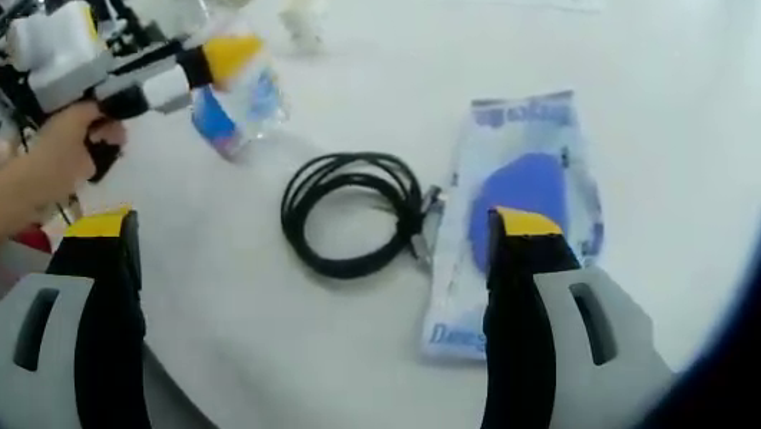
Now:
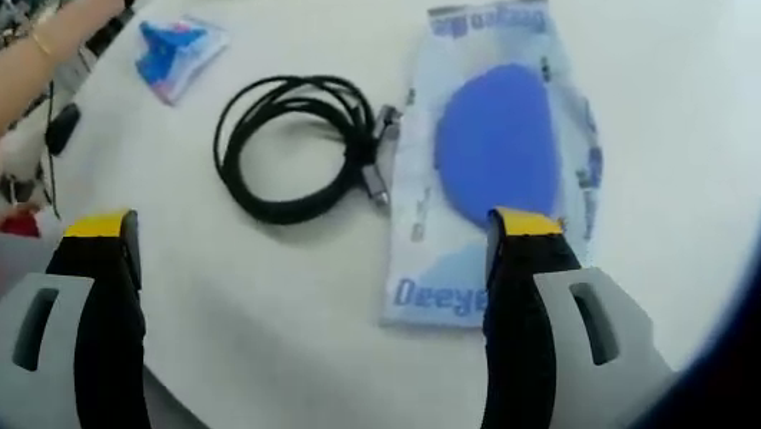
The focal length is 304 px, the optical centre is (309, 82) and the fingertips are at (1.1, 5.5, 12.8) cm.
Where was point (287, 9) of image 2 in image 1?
[345, 85]
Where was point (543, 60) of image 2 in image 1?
[564, 149]
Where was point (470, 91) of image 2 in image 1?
[502, 174]
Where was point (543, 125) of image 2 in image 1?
[558, 204]
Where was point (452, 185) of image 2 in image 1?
[481, 252]
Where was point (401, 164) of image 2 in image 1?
[443, 234]
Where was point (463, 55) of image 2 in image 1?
[499, 143]
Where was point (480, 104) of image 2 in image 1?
[509, 185]
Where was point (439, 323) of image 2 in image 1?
[466, 357]
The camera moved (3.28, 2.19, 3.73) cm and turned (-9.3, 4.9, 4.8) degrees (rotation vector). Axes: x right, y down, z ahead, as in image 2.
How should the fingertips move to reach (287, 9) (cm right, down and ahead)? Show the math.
Same point in image 1: (345, 85)
Lens distortion: small
Corrected for the turn = (345, 85) rotated by (9.3, -4.9, -4.8) degrees = (317, 33)
Disparity in x = 317 − 287 = 30 px
Pixels from centre = 317 − 309 = 8 px
Depth = (focal length × move right − pixels from centre × move ahead) / disparity = (304 × 3.28 − 8 × 3.73) / 30 = (997.12 − 29.84) / 30 = 967.28 / 30 = 32.2 cm
Right of the camera ≈ -2.4 cm
Down from the camera ≈ -7.9 cm
Offset = (right, down, depth) − fingertips = (-2.4, -7.9, 32.2) − (1.1, 5.5, 12.8) = (-3.5, -13.4, 19.4) cm
Is that point where the fingertips would close? no
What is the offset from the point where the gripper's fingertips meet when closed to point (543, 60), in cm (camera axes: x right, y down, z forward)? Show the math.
Same point in image 1: (564, 149)
Lens distortion: too large to triangulate
Depth ≈ 15.7 cm
Right of the camera ≈ 15.5 cm
Down from the camera ≈ -1.4 cm
Offset = (right, down, depth) − fingertips = (15.5, -1.4, 15.7) − (1.1, 5.5, 12.8) = (14.4, -6.9, 2.9) cm
Is that point where the fingertips would close? no
